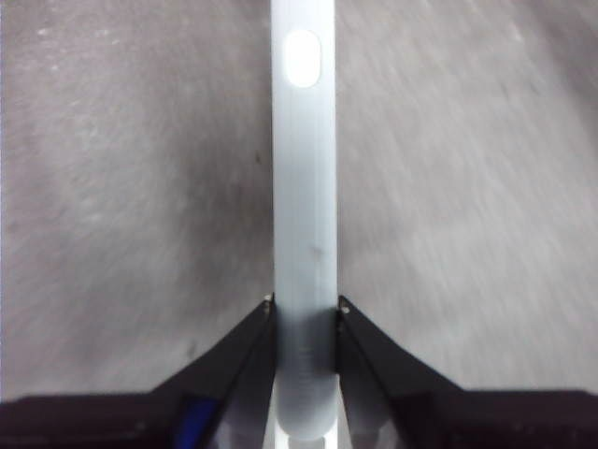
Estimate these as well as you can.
Q1. Is the surface at (7, 101) farther from the camera than the point seen at (303, 187), or is it the other way around?
A1. the surface at (7, 101)

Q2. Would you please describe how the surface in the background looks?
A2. It is a dull grey-brown with blurry, paler streaks and patches.

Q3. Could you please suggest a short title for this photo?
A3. Long Pale Object Above a Grey Surface

Q4. Depth difference? the surface at (426, 168) vs. the surface at (291, 332). Give it in centimetres.
A4. 17.5 cm

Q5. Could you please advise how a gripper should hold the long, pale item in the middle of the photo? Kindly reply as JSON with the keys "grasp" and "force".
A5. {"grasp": "close the fingers on its two long sides", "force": "gentle but firm enough to stop it slipping"}

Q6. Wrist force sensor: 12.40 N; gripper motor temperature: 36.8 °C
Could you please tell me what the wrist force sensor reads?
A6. The wrist force sensor reads 12.40 N.

